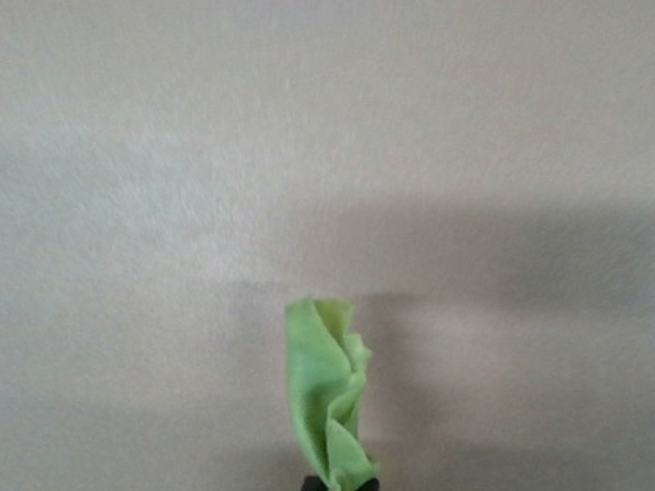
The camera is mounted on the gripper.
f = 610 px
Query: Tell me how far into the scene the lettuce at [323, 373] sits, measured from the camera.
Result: 15.2 cm
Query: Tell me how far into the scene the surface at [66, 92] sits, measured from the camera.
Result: 19.5 cm
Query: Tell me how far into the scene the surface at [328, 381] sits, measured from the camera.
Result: 15.2 cm
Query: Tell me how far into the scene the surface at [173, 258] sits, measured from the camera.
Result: 19.2 cm
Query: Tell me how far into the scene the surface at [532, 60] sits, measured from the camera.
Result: 18.0 cm
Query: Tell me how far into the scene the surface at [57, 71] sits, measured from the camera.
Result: 19.5 cm
